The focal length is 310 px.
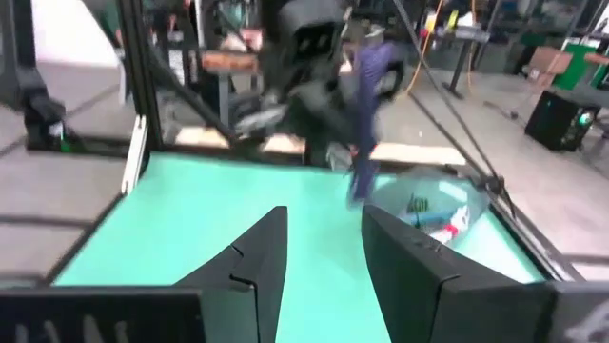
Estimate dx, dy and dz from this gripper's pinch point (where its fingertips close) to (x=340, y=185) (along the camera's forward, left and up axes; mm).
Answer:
(538, -69, -17)

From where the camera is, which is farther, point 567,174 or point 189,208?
point 567,174

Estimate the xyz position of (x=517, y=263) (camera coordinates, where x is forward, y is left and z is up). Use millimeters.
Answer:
(505, -355, -157)

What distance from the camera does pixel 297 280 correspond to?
17.45 inches

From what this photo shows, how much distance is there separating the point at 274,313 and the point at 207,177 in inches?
22.93

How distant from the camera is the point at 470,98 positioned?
3.969 metres

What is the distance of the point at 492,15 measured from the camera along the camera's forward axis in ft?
13.401

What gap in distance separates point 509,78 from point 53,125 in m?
5.735

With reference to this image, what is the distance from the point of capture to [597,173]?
8.213 ft

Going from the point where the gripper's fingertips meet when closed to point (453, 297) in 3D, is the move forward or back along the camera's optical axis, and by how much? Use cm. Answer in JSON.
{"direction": "back", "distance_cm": 5.2}

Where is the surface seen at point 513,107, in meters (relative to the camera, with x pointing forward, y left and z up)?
(3.643, -2.515, 0.725)

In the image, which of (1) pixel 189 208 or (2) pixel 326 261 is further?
(1) pixel 189 208

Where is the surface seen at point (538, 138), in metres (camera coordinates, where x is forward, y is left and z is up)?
(2.956, -2.283, 0.286)

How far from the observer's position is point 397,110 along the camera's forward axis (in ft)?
11.127

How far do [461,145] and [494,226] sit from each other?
246.3 cm

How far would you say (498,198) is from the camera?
665 millimetres

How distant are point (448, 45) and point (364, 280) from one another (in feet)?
14.653

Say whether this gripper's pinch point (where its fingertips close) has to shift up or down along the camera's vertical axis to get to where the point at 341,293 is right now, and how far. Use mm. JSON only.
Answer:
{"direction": "down", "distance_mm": 157}

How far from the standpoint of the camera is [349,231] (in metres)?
0.541

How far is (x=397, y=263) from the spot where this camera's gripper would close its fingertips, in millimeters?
34

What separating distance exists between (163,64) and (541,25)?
548.8 cm

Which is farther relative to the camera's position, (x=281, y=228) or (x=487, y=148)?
(x=487, y=148)

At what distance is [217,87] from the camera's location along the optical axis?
5.394 feet

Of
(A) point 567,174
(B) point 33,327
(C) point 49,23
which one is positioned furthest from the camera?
(C) point 49,23

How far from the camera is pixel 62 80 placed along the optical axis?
3373mm

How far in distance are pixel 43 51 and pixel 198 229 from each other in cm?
442.8

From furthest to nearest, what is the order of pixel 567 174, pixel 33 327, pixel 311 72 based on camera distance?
pixel 567 174 > pixel 311 72 > pixel 33 327
